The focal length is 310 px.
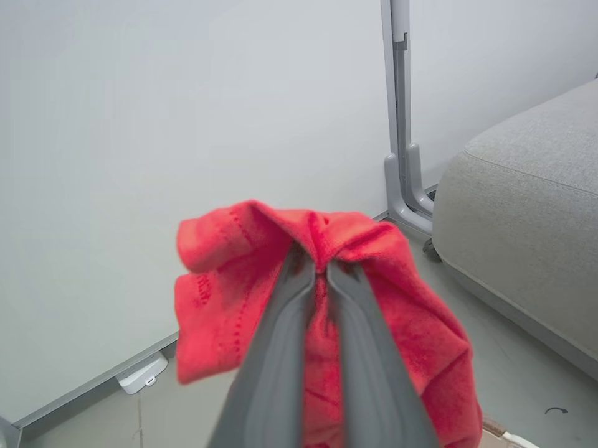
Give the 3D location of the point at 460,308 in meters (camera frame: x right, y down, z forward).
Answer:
(0.346, 0.183, 0.624)

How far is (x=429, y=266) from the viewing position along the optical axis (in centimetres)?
73.9

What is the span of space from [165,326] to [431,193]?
2.556ft

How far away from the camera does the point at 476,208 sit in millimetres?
467

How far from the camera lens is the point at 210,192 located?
1.910 feet

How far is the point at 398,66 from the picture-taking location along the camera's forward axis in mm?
662

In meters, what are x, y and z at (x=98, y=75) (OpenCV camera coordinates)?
(-0.279, -0.208, 0.436)

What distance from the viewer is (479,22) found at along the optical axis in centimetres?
70.6

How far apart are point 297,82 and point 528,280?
0.516 metres

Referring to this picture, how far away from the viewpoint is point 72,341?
578 mm

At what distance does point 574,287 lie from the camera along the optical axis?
35.9cm

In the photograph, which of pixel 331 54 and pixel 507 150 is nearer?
pixel 507 150

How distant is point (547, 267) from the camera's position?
38.6cm

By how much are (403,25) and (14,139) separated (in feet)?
2.340

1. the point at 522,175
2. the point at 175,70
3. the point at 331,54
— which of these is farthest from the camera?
the point at 331,54

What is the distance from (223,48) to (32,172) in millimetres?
333

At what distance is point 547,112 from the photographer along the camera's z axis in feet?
1.571

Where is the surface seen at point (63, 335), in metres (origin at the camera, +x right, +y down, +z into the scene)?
(-0.414, 0.198, 0.567)

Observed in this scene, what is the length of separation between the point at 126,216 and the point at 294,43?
1.372 feet

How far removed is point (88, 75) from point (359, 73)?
471mm

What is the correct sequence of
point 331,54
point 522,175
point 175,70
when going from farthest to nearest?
point 331,54
point 175,70
point 522,175

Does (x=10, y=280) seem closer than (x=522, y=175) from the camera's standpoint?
No

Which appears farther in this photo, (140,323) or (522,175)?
(140,323)
